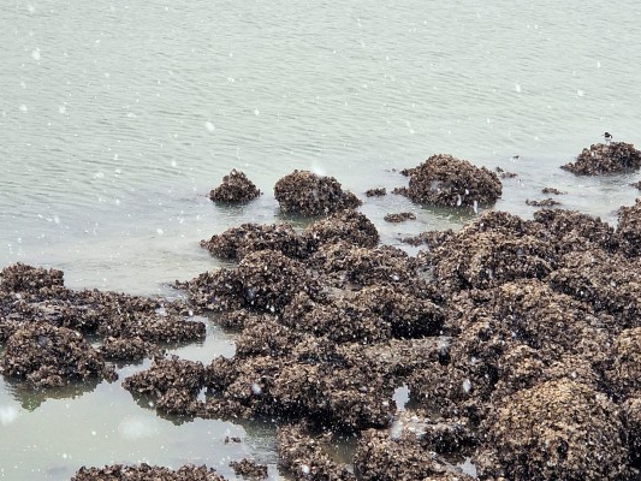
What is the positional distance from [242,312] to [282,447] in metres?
3.09

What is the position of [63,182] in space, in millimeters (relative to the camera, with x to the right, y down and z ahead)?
(-4269, -968, 17347)

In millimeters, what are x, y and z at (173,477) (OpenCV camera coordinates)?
(-1252, 2027, 8926)

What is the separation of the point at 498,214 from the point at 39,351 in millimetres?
7047

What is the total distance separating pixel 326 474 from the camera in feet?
30.0

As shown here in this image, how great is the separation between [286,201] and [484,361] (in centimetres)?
623

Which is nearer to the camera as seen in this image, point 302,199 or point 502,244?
point 502,244

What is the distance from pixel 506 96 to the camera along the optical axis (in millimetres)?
25591

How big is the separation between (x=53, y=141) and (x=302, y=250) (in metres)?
7.35

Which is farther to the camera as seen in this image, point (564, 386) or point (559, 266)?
point (559, 266)

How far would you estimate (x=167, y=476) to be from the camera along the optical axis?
8.93 meters

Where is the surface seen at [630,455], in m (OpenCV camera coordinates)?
(2.79, 1.93, 9.42)

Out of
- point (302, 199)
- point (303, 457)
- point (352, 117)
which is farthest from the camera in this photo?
point (352, 117)

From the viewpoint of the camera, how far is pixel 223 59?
2701 cm

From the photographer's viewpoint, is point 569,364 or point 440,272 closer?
point 569,364

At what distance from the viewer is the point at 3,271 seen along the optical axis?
12.8 meters

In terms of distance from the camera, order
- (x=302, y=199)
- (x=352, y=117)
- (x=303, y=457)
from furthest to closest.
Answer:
1. (x=352, y=117)
2. (x=302, y=199)
3. (x=303, y=457)

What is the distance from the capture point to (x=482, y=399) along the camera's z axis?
1060 centimetres

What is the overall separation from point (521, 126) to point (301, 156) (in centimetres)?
569

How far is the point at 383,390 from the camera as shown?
1052cm

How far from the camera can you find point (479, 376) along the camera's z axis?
35.5 feet

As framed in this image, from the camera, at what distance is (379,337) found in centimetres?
1160

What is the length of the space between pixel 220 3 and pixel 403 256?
2133cm
